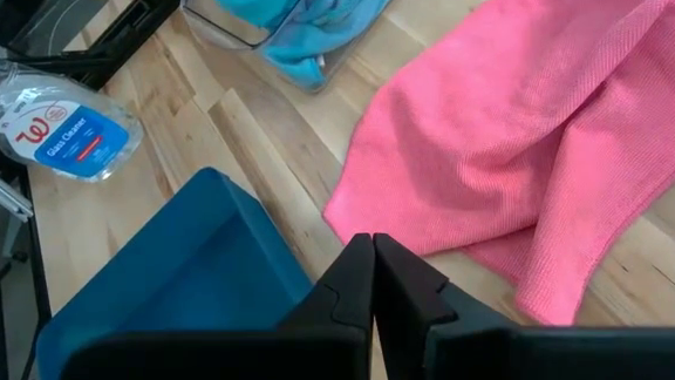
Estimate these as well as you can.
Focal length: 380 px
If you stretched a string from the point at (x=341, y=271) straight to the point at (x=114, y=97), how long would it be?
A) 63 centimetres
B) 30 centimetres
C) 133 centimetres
A)
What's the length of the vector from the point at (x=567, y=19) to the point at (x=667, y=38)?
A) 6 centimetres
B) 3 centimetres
A)
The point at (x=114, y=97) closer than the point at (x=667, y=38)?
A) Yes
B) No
B)
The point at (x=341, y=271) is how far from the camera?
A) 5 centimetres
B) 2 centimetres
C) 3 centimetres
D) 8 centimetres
D)
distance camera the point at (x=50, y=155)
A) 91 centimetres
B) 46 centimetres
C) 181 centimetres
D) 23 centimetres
B)
